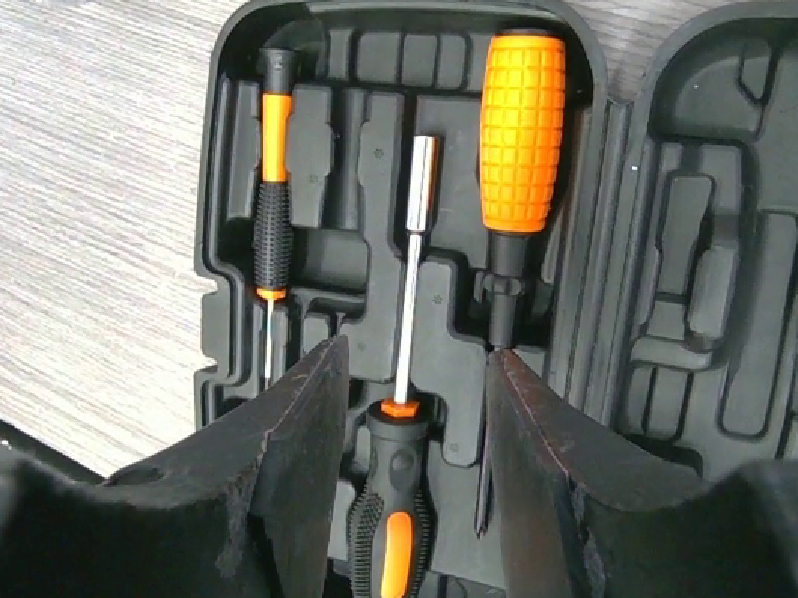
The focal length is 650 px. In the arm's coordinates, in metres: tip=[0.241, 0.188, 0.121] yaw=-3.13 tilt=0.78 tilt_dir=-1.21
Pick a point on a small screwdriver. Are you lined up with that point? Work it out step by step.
Small screwdriver: pixel (271, 241)
Going straight down, the gripper lands at: (495, 297)
Error right in the image ≈ -0.088 m
Error up in the image ≈ 0.016 m
Image right, in the arm's axes = (cos(yaw), sin(yaw)) = (cos(-3.13), sin(-3.13)) = (-1.000, -0.012)
Image up, in the arm's axes = (-sin(yaw), cos(yaw)) = (0.012, -1.000)
Move = error right · image right + error up · image up = -0.088 · (-1.000, -0.012) + 0.016 · (0.012, -1.000) = (0.088, -0.015) m
Goal = tip + move = (0.241, 0.188) + (0.088, -0.015) = (0.329, 0.173) m
Length of the move = √(0.088² + (-0.015)²) = 0.089 m
Lined up (within 0.02 m)? 0.089 ≥ 0.02, so no
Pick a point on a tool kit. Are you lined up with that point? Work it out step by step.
Tool kit: pixel (773, 268)
Going straight down, the gripper lands at: (495, 297)
Error right in the image ≈ 0.089 m
Error up in the image ≈ 0.011 m
Image right, in the arm's axes = (cos(yaw), sin(yaw)) = (cos(-3.13), sin(-3.13)) = (-1.000, -0.012)
Image up, in the arm's axes = (-sin(yaw), cos(yaw)) = (0.012, -1.000)
Move = error right · image right + error up · image up = 0.089 · (-1.000, -0.012) + 0.011 · (0.012, -1.000) = (-0.089, -0.012) m
Goal = tip + move = (0.241, 0.188) + (-0.089, -0.012) = (0.152, 0.176) m
Length of the move = √((-0.089)² + (-0.012)²) = 0.090 m
Lined up (within 0.02 m)? 0.090 ≥ 0.02, so no
